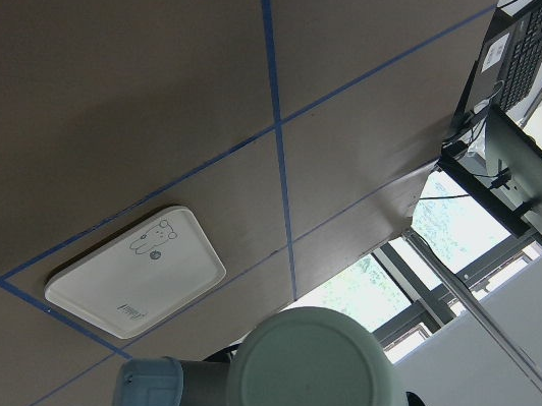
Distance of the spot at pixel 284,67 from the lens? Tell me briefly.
55.9 cm from the camera.
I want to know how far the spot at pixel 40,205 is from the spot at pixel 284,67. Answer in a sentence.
The distance is about 31.5 cm.
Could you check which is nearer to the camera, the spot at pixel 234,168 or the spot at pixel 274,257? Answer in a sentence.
That would be the spot at pixel 234,168.
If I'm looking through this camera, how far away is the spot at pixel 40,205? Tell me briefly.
Looks like 50.5 cm.
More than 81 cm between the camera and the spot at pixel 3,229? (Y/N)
N
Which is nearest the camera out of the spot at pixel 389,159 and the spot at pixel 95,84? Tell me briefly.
The spot at pixel 95,84, I think.
